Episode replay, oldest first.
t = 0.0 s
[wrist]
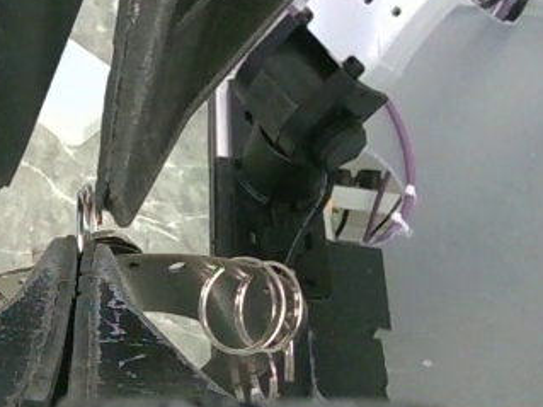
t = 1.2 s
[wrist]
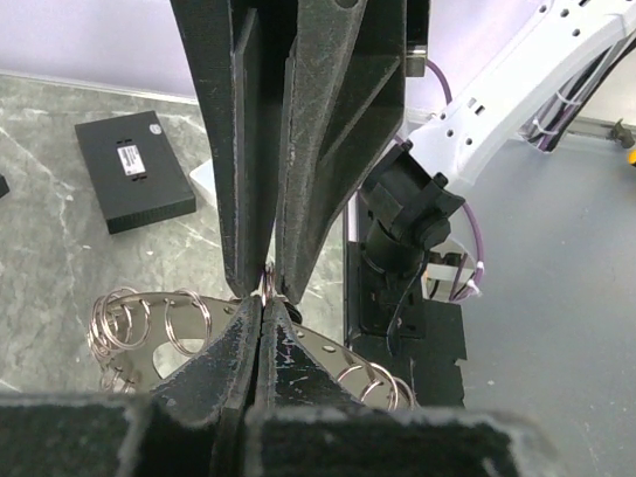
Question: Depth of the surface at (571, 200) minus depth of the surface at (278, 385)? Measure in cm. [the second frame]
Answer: around 62.4 cm

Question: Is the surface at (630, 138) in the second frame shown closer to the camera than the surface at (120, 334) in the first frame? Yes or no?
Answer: no

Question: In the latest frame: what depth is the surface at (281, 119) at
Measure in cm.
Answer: around 14.8 cm

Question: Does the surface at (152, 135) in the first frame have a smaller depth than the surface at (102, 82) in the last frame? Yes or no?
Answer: yes

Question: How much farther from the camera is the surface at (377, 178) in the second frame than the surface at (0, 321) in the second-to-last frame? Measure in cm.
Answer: 38.6 cm

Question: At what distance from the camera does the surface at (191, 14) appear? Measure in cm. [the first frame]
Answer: around 13.7 cm

